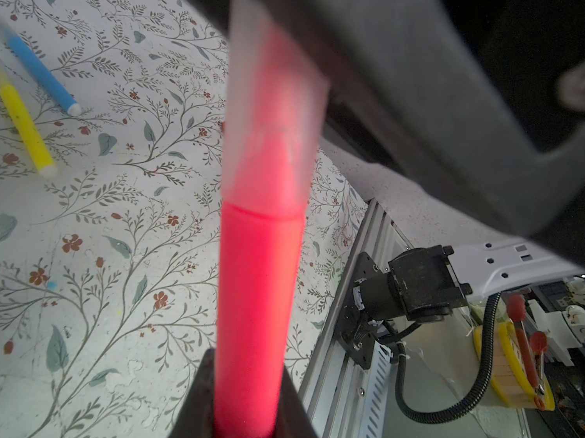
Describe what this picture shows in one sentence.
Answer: A close-up wrist-camera view shows a pink-red pen in front of the camera, with a blue pen and a yellow pen lying on a white surface with a flower and leaf pattern, and a black and white robotic device with a black corrugated cable off to the side.
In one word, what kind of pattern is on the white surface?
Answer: Floral
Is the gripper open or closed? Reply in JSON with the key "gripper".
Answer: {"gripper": "closed"}
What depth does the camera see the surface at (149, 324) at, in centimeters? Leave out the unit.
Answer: 23.1
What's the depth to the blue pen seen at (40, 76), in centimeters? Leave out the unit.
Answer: 23.7
